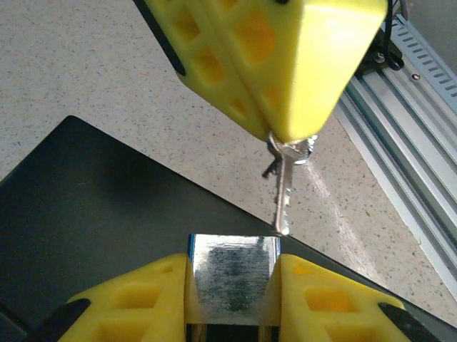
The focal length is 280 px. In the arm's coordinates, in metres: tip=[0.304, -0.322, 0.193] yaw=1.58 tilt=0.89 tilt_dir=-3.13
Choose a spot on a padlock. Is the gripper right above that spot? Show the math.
Padlock: pixel (235, 266)
Spot straight below the gripper: (232, 272)
Offset right in the image ≈ 0.001 m
Offset up in the image ≈ 0.001 m
Image right, in the arm's axes = (cos(yaw), sin(yaw)) = (cos(1.58), sin(1.58)) = (-0.009, 1.000)
Image up, in the arm's axes = (-sin(yaw), cos(yaw)) = (-1.000, -0.009)
Move = offset right * image right + offset up * image up = 0.001 * (-0.009, 1.000) + 0.001 * (-1.000, -0.009) = (-0.001, 0.001) m
Target = tip + move = (0.304, -0.322) + (-0.001, 0.001) = (0.303, -0.321) m
Length of the move = sqrt((-0.001)^2 + 0.001^2) = 0.001 m
Lined up (within 0.02 m)? 0.001 < 0.02, so yes
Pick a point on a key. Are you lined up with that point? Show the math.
Key: pixel (283, 193)
Spot straight below the gripper: (232, 272)
Offset right in the image ≈ 0.014 m
Offset up in the image ≈ 0.017 m
Image right, in the arm's axes = (cos(yaw), sin(yaw)) = (cos(1.58), sin(1.58)) = (-0.009, 1.000)
Image up, in the arm's axes = (-sin(yaw), cos(yaw)) = (-1.000, -0.009)
Move = offset right * image right + offset up * image up = 0.014 * (-0.009, 1.000) + 0.017 * (-1.000, -0.009) = (-0.017, 0.014) m
Target = tip + move = (0.304, -0.322) + (-0.017, 0.014) = (0.287, -0.308) m
Length of the move = sqrt((-0.017)^2 + 0.014^2) = 0.022 m
Lined up (within 0.02 m)? 0.022 >= 0.02, so no
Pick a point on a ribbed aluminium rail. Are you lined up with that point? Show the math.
Ribbed aluminium rail: pixel (414, 164)
Spot straight below the gripper: (232, 272)
Offset right in the image ≈ 0.201 m
Offset up in the image ≈ 0.127 m
Image right, in the arm's axes = (cos(yaw), sin(yaw)) = (cos(1.58), sin(1.58)) = (-0.009, 1.000)
Image up, in the arm's axes = (-sin(yaw), cos(yaw)) = (-1.000, -0.009)
Move = offset right * image right + offset up * image up = 0.201 * (-0.009, 1.000) + 0.127 * (-1.000, -0.009) = (-0.129, 0.200) m
Target = tip + move = (0.304, -0.322) + (-0.129, 0.200) = (0.175, -0.122) m
Length of the move = sqrt((-0.129)^2 + 0.200^2) = 0.238 m
Lined up (within 0.02 m)? 0.238 >= 0.02, so no
